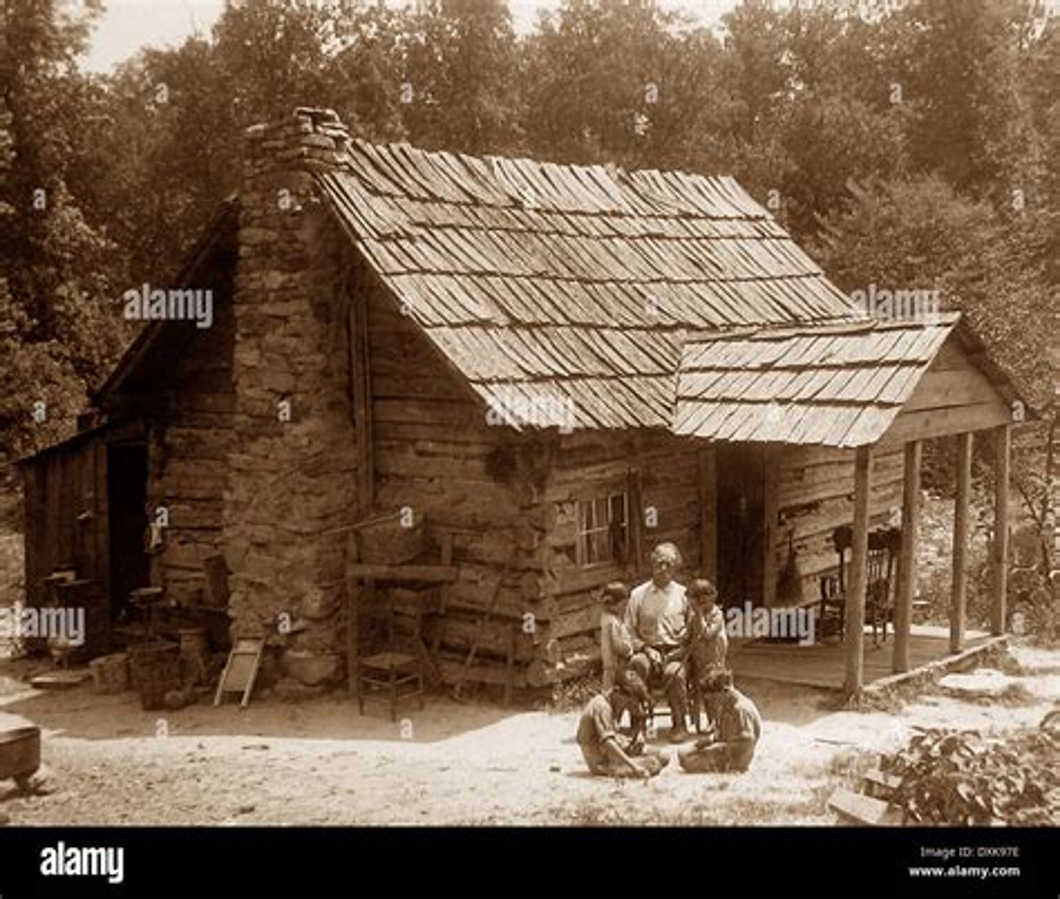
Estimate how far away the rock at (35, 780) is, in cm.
1033.6
